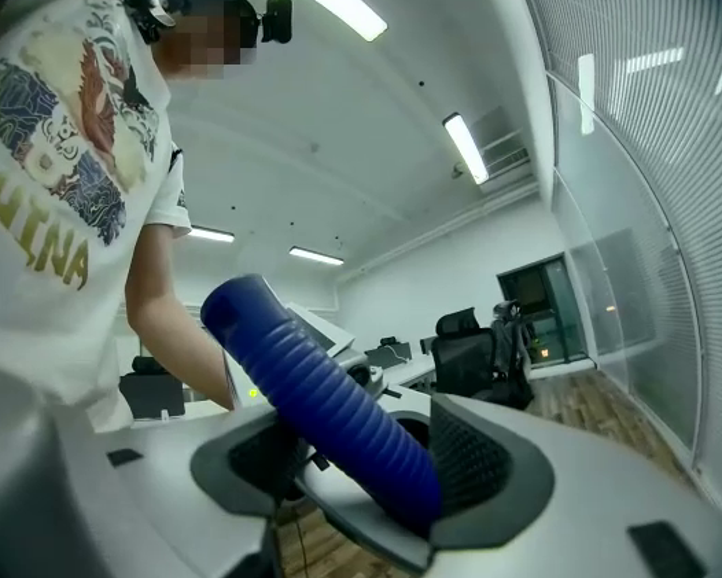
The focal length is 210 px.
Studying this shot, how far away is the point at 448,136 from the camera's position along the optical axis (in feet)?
8.515

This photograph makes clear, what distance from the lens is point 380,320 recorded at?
494.4 centimetres

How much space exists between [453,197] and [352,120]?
254.6 cm

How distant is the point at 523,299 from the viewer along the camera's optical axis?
3.184 m

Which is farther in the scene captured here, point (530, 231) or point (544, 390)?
point (530, 231)

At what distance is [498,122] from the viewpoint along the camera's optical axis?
2.310 metres

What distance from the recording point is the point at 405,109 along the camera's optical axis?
2.185 metres

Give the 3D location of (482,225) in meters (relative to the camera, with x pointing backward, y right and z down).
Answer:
(-3.569, 2.354, -1.239)

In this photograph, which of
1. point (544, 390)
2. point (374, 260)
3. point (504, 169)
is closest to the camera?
point (544, 390)

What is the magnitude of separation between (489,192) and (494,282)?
1.655m

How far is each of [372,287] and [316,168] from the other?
3135mm

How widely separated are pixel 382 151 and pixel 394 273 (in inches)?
106.04

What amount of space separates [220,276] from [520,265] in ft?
19.025

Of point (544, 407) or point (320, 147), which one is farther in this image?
point (320, 147)

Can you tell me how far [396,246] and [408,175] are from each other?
1.729 m

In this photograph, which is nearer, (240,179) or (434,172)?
(240,179)

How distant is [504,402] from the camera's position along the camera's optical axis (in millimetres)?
1286

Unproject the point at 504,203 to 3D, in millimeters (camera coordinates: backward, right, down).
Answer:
(-3132, 2589, -1559)

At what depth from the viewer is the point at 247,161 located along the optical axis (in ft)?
8.043

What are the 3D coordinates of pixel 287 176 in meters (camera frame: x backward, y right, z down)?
(-2.902, -1.147, -1.759)

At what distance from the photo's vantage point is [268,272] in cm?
460.4

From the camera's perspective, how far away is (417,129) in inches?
98.06

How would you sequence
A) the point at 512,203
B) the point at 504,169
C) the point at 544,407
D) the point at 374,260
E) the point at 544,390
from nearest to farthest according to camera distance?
the point at 544,407 → the point at 544,390 → the point at 504,169 → the point at 512,203 → the point at 374,260
